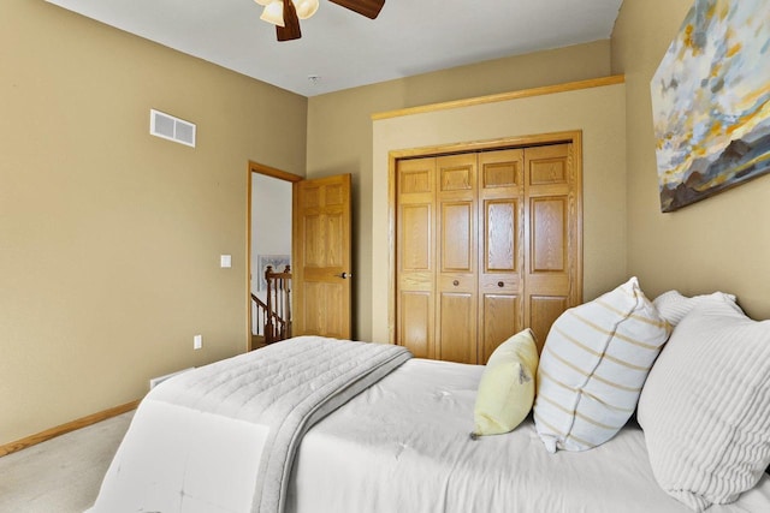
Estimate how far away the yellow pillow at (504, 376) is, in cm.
119.8
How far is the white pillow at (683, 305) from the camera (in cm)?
127.1
